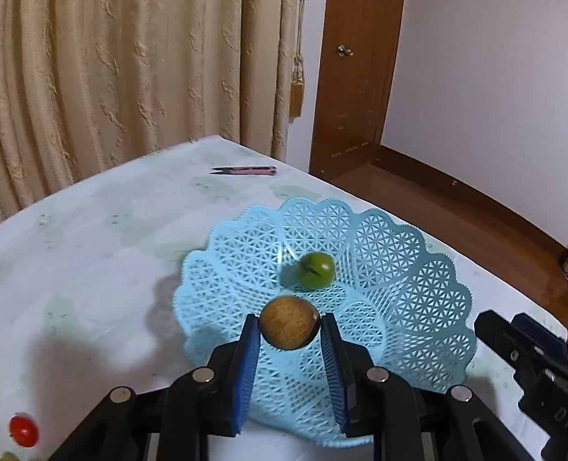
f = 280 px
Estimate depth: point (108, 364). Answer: 6.7 inches
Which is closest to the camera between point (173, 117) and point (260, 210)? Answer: Point (260, 210)
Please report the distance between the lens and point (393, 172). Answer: 96.4 inches
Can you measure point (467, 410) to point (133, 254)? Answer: 12.1 inches
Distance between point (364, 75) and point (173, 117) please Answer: 57.8 inches
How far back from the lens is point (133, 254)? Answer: 10.7 inches
